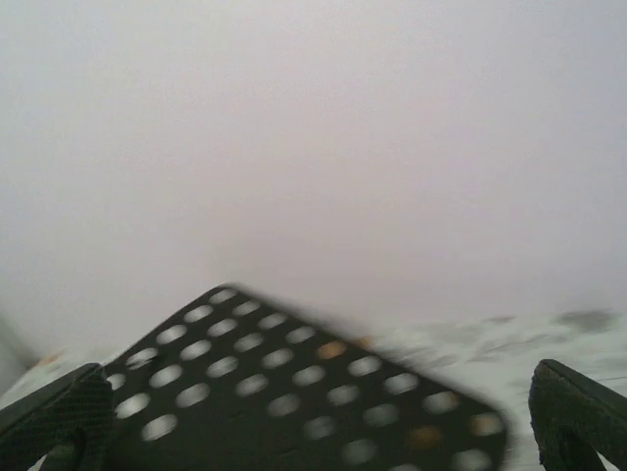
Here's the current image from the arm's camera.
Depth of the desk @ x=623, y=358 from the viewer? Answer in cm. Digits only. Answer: 41.1
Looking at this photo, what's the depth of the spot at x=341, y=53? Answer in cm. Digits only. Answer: 40.2
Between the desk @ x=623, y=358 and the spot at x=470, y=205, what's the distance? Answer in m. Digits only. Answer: 0.212
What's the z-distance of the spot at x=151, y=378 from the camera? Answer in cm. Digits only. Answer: 45.5
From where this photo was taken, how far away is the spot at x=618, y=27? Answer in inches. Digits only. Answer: 13.3
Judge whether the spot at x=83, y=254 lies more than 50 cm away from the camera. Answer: yes
